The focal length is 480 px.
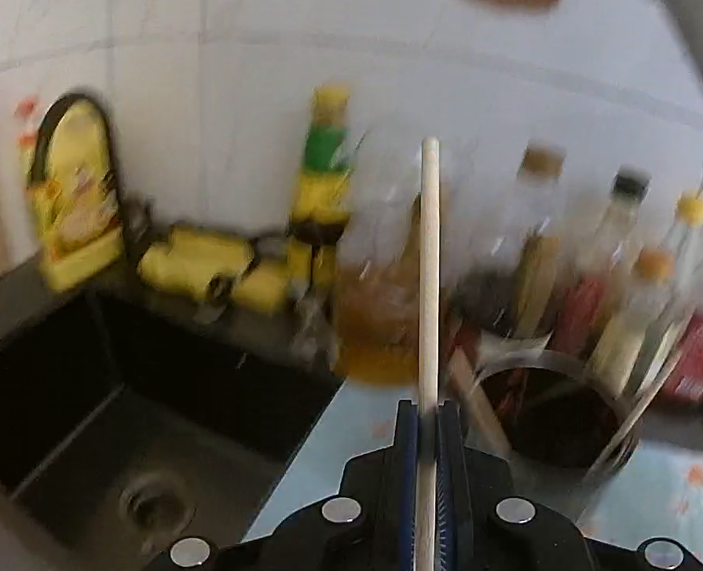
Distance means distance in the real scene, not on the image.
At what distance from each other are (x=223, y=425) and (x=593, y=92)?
0.597 meters

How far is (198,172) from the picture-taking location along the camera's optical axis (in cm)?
64.3

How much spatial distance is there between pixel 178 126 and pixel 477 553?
66.8 cm

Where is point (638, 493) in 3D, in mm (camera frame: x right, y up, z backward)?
(264, -199, -367)

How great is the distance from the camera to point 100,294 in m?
0.620

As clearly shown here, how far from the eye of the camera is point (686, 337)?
40.5 cm

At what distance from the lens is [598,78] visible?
1.277ft

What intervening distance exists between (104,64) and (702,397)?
3.026 feet

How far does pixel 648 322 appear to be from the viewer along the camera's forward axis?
1.220 feet

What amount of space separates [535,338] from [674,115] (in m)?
0.262

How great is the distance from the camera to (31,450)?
0.547 metres

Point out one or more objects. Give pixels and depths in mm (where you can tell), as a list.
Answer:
- pale wooden chopstick (430, 272)
- black sink (126, 414): 673 mm
- round metal utensil holder (554, 422): 300 mm

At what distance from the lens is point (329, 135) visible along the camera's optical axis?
0.476m

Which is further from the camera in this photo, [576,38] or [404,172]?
[404,172]

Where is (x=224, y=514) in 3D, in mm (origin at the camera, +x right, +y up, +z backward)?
(-169, -285, -549)

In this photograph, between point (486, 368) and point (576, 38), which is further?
point (576, 38)

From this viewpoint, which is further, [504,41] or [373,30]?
[373,30]

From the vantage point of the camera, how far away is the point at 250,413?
1.910 ft
